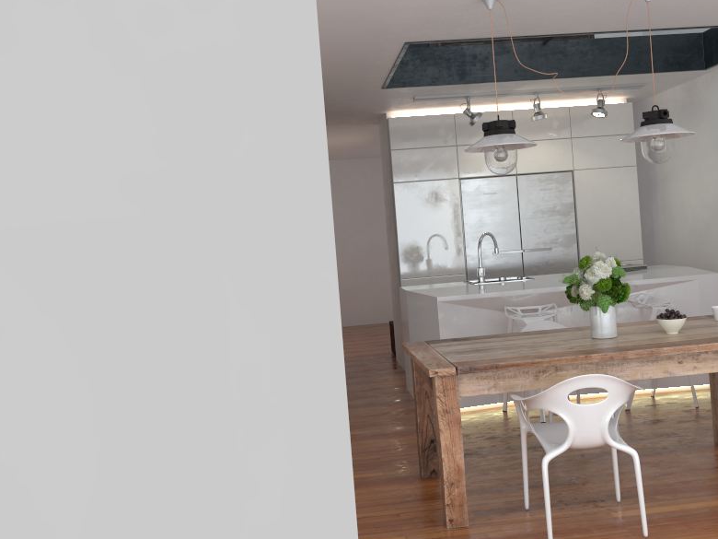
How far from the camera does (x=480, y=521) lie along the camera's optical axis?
3.76 meters

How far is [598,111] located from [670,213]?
1431 mm

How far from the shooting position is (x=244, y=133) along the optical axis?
5.62 ft

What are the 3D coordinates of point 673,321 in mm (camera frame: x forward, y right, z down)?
(4055, 1579, 259)

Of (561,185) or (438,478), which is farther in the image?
(561,185)

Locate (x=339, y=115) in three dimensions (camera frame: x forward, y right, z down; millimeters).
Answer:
(7767, -188, -1466)

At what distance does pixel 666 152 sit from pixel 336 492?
10.00 feet

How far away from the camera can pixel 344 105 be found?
7.19 m

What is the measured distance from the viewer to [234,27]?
1.70 meters

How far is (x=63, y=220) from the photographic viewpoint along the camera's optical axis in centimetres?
170

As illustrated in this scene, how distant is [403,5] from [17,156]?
285 cm

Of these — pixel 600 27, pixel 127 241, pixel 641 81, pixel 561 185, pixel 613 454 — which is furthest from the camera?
pixel 561 185

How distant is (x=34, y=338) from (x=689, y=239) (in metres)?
6.84

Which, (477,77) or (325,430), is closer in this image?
(325,430)

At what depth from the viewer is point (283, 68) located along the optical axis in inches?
67.5

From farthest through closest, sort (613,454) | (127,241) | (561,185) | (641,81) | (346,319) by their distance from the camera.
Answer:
(346,319), (561,185), (641,81), (613,454), (127,241)

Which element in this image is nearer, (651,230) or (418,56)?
(418,56)

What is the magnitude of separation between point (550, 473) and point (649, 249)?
181 inches

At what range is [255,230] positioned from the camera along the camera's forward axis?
5.65 feet

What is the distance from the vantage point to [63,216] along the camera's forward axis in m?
1.70

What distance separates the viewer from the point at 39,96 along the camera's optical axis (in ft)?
5.52

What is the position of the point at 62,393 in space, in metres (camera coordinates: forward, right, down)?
(1.71, -0.61, 0.26)

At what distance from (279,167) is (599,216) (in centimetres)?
662
